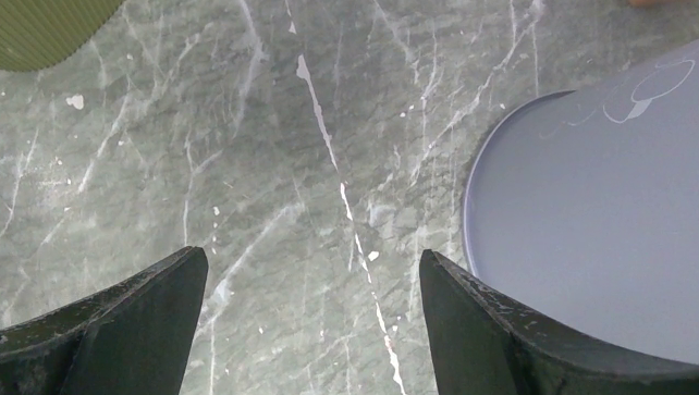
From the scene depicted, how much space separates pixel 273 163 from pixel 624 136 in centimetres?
23.9

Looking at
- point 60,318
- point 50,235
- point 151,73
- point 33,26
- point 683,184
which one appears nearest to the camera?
point 60,318

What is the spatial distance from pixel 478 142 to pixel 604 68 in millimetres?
152

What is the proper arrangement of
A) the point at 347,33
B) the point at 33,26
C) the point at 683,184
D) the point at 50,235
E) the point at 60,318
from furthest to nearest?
the point at 347,33
the point at 50,235
the point at 33,26
the point at 683,184
the point at 60,318

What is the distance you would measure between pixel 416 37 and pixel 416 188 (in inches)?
5.29

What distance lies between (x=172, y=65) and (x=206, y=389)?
0.823ft

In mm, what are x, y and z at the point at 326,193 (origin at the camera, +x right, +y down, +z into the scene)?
(-19, -3, 380)

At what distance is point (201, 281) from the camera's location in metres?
0.149

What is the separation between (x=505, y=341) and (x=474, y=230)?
329 millimetres

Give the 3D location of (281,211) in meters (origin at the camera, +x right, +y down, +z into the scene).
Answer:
(-0.054, 0.011, 0.370)

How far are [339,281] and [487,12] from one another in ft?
0.908

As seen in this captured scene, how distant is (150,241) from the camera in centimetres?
34.7

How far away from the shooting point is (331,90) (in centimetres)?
39.3

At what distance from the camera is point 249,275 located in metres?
0.359

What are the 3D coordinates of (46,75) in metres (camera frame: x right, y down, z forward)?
(-0.232, -0.093, 0.349)

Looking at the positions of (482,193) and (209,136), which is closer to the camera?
(209,136)

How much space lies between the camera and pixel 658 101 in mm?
244

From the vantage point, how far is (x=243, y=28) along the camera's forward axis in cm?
38.5

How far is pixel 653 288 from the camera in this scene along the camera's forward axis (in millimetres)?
239

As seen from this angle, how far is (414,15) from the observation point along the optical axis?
41.8 centimetres

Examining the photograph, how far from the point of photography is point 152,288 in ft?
0.346

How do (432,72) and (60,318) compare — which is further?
(432,72)

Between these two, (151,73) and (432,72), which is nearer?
(151,73)
